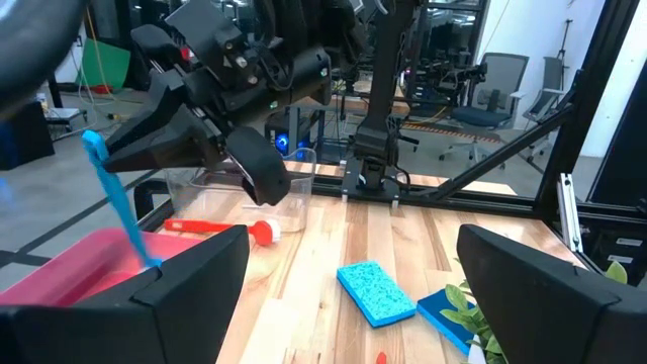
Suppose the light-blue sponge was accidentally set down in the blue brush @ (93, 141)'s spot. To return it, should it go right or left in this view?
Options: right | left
right
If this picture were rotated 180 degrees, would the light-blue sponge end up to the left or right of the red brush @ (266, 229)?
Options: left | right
left
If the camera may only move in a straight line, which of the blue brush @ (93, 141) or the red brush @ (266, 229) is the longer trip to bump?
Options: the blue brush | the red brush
the red brush
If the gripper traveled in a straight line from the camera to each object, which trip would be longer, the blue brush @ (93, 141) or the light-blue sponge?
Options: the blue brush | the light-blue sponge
the light-blue sponge
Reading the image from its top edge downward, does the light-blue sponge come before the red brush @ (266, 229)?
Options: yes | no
no
